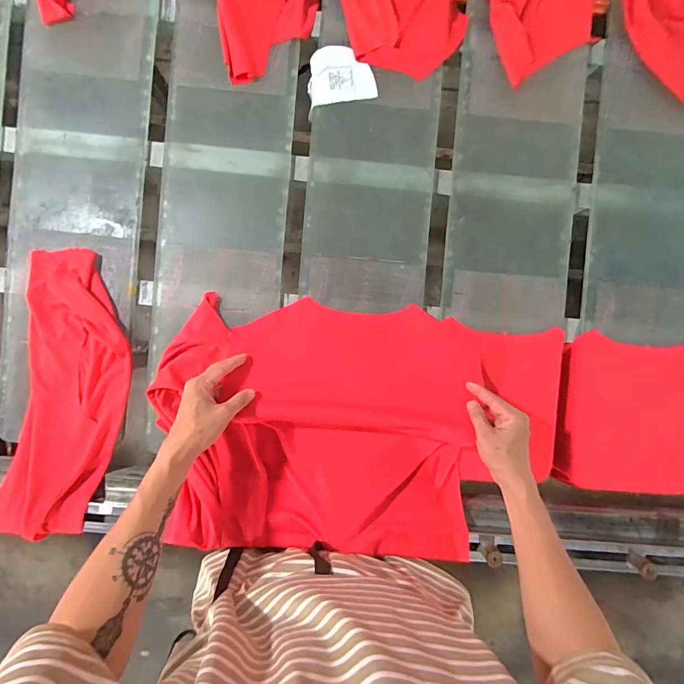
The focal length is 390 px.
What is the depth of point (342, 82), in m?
0.615
